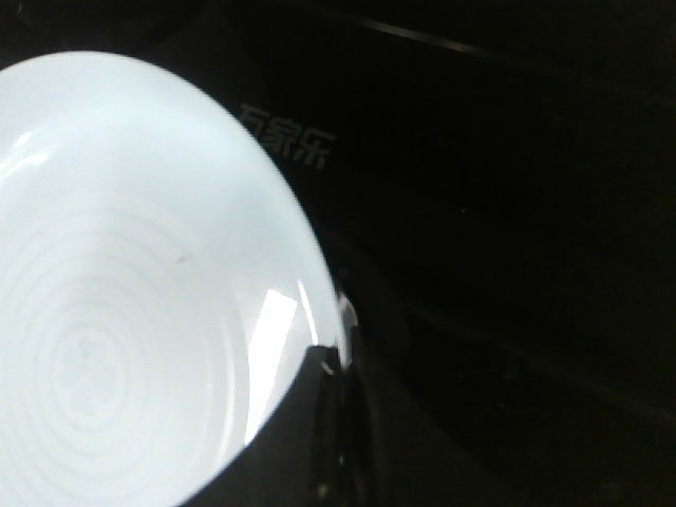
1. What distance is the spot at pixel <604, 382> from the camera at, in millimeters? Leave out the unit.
165
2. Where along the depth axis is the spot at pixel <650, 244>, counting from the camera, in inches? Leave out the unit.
6.7
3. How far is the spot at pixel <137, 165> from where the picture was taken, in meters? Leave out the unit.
0.139
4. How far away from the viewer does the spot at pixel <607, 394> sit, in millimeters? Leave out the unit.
164
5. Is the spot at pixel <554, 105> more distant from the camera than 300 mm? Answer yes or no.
No.
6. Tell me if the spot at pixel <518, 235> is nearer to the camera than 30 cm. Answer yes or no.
Yes.
